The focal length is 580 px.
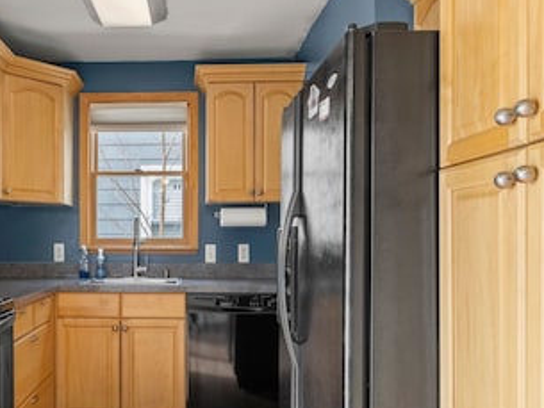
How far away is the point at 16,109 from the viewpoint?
3.45 meters

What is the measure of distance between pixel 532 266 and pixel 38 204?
3180 mm

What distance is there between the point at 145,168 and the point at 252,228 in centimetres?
88

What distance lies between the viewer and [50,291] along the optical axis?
10.3ft

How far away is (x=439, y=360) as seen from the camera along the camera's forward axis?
4.57 ft

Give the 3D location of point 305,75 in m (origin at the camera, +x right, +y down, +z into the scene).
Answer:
(0.19, -0.81, 3.91)

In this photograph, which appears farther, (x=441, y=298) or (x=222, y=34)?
(x=222, y=34)

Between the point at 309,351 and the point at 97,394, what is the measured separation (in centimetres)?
207

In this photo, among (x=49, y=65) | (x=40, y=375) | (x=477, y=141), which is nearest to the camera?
(x=477, y=141)

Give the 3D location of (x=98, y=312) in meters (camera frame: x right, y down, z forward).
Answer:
(-1.03, 0.65, 3.35)

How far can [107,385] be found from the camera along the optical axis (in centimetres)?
334

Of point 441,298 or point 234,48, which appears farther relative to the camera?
point 234,48

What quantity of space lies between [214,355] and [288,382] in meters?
1.37

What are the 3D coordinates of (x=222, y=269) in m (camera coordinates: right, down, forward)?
(-0.36, 0.47, 4.11)

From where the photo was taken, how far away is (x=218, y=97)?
3.91 metres

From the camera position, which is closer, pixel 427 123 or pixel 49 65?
pixel 427 123

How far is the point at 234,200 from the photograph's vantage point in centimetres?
391

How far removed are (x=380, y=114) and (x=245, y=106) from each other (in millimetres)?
2541

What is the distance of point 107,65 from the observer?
410 centimetres

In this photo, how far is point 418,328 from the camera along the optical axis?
1415 mm

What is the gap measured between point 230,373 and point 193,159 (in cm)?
153

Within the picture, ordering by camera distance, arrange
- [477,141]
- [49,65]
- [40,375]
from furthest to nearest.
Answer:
[49,65]
[40,375]
[477,141]

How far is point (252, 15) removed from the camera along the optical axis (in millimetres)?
3459
